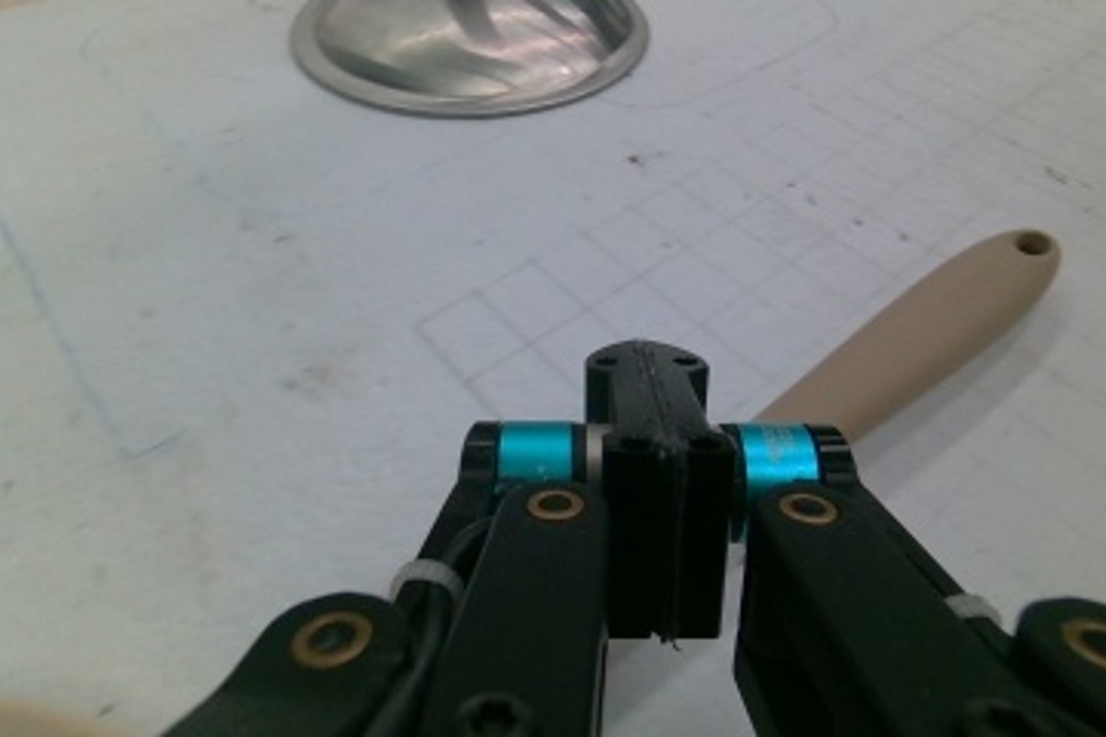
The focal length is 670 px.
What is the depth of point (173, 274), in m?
0.183
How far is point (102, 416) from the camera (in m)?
0.153
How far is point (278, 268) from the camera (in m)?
0.186
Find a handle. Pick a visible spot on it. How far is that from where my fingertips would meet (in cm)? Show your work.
Where the fingertips would meet: at (631, 412), depth ≈ 11.4 cm
Handle: at (956, 311), depth ≈ 16.9 cm
Forward = object depth - fingertip depth = 16.9 - 11.4 = 5.5 cm
Right of the fingertips ≈ 8.8 cm
Down from the fingertips ≈ -2.2 cm
Distance = sqrt(forward^2 + right^2 + down^2) = sqrt(5.5^2 + 8.8^2 + (-2.2)^2) = 10.6 cm
